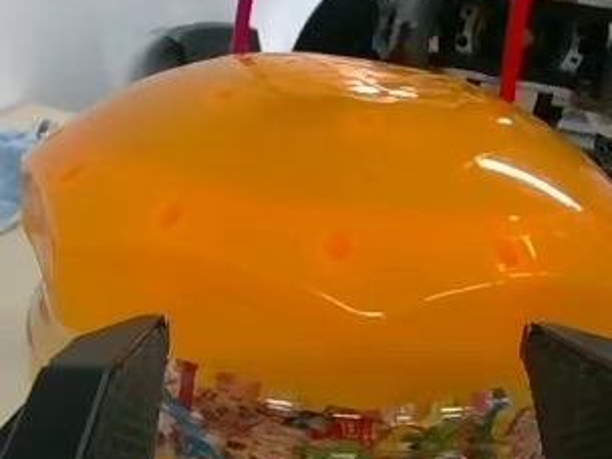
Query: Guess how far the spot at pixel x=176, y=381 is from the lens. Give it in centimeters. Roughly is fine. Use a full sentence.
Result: The scene depth at the spot at pixel x=176, y=381 is 13 cm.
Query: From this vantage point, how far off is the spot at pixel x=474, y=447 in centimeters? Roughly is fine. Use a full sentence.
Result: From where the picture was taken, the spot at pixel x=474, y=447 is about 13 cm away.
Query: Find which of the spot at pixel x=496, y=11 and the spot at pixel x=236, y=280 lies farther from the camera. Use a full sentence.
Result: Of the spot at pixel x=496, y=11 and the spot at pixel x=236, y=280, the one sitting further away is the spot at pixel x=496, y=11.
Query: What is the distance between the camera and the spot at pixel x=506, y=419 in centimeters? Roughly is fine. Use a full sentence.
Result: The spot at pixel x=506, y=419 sits 13 cm from the camera.
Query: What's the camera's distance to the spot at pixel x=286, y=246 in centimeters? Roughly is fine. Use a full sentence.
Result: The picture puts the spot at pixel x=286, y=246 at a depth of 13 cm.
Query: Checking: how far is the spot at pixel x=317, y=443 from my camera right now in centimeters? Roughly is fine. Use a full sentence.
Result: Along the camera's viewing axis, the spot at pixel x=317, y=443 is 13 cm out.
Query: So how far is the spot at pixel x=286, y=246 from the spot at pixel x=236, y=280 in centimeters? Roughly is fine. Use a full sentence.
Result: The Euclidean distance from the spot at pixel x=286, y=246 to the spot at pixel x=236, y=280 measures 1 cm.
